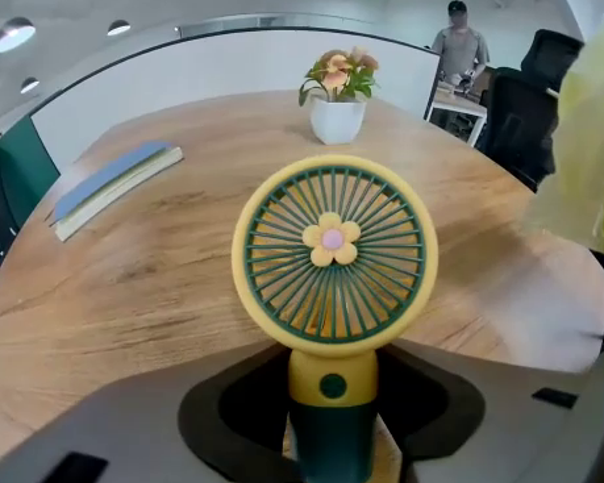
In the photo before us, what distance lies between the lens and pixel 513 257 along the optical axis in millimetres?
149

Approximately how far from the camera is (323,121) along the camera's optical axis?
272 mm

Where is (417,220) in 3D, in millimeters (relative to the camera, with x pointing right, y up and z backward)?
(41, 8, -63)

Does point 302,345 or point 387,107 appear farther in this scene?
point 387,107

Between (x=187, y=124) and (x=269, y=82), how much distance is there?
0.418m

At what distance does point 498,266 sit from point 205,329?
262 millimetres

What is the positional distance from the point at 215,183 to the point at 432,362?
10.19 inches

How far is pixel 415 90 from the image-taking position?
2.529 feet

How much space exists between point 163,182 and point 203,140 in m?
0.139

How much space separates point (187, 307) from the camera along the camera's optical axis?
0.132 meters

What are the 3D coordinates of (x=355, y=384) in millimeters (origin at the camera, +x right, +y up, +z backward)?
(19, -55, -64)

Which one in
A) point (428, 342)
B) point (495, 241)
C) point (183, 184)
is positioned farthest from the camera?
point (183, 184)

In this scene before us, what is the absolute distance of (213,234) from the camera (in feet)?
0.580

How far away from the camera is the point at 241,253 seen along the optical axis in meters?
0.074

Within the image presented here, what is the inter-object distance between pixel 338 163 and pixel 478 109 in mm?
1934

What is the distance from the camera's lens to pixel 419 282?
61mm

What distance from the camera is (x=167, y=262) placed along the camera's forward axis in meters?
0.158

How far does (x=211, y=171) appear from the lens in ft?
0.826

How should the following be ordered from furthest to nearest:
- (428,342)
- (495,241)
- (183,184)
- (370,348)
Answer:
(183,184), (495,241), (428,342), (370,348)

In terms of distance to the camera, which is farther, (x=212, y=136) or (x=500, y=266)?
(x=212, y=136)

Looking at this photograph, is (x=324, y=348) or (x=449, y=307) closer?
(x=324, y=348)

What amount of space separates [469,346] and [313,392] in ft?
0.393

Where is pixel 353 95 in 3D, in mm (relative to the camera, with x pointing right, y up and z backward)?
(69, 214, -246)
